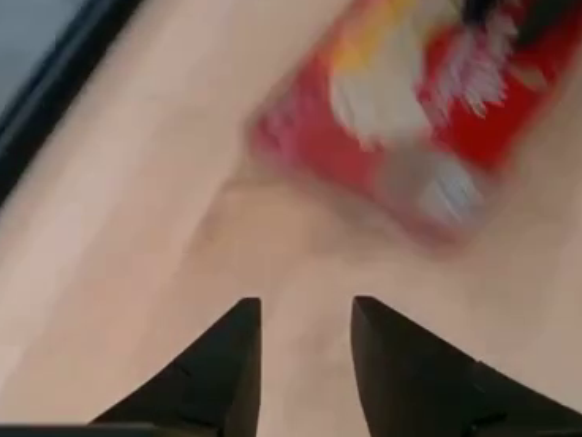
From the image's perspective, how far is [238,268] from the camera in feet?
0.696

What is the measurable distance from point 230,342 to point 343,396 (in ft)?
0.364

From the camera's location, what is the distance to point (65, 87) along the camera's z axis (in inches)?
10.81

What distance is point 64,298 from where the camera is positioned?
223mm

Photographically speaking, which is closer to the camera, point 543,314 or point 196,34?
point 543,314

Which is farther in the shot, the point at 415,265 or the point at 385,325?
the point at 415,265

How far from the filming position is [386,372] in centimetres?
8.3

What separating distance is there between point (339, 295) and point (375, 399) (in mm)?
108

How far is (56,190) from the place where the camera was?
254mm

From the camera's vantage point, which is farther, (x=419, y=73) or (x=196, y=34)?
(x=196, y=34)

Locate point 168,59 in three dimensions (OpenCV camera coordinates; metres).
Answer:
(-0.067, -0.086, 0.279)

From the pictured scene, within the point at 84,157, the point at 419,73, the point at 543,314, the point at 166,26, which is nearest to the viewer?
the point at 543,314

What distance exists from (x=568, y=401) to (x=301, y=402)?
8.7 centimetres

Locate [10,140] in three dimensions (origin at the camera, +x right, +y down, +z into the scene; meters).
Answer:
(-0.144, -0.040, 0.255)

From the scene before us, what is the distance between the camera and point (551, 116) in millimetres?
214

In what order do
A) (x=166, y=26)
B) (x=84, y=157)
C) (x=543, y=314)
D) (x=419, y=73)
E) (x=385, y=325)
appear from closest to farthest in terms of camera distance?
(x=385, y=325) < (x=543, y=314) < (x=419, y=73) < (x=84, y=157) < (x=166, y=26)

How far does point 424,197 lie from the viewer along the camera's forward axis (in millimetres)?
211

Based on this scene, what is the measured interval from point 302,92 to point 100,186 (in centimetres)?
10.9

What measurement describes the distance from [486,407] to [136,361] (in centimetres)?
16.8

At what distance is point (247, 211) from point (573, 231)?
0.126 m

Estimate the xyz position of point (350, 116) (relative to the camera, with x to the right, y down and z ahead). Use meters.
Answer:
(0.026, -0.045, 0.234)

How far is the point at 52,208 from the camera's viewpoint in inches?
9.79

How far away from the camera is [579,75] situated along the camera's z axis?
0.220 meters
